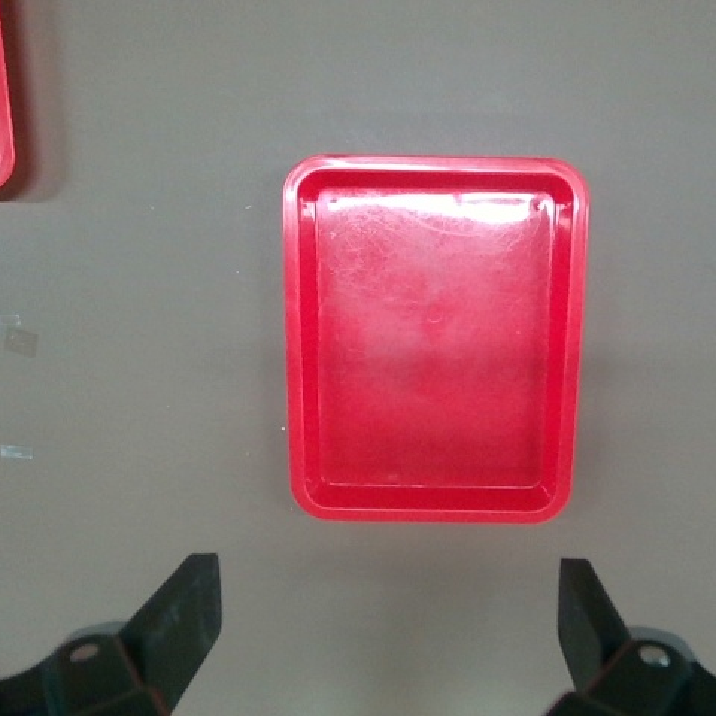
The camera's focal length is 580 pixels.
the tray near x=434, y=269 L/R of the gripper: Right
the tray near x=434, y=269 along-axis offset from the jaw tips: 38 cm
Cam-frame end effector up/down to face the tray near x=434, y=269: Up
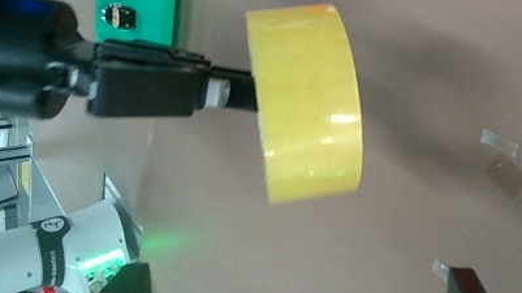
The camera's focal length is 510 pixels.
the tape near x=301, y=54 along-axis offset from the jaw tips: 12 cm
Cam-frame end effector up/down to face the tape near x=301, y=54: Up
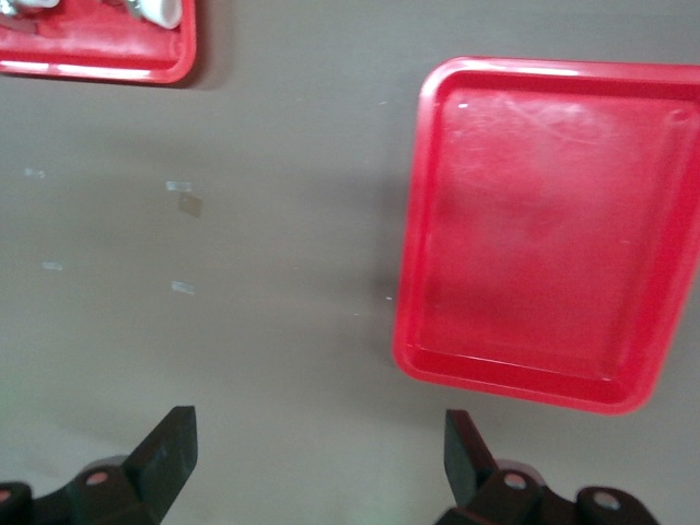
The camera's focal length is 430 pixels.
the tray near x=552, y=245 along-axis offset from the jaw tips: 27 cm
Cam-frame end effector up/down to face the tray near x=552, y=245: Up
